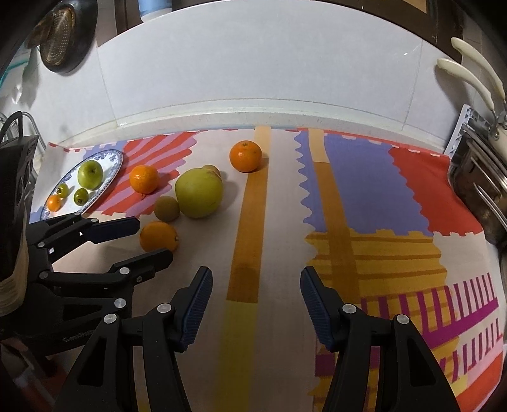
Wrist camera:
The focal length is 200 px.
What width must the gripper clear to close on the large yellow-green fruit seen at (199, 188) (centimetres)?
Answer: It's about 4.6 cm across.
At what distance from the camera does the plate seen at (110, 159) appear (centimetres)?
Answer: The depth is 28.4 cm.
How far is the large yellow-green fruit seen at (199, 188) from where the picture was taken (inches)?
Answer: About 6.7 in.
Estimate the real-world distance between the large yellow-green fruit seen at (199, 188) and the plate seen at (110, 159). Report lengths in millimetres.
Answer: Roughly 269 mm.
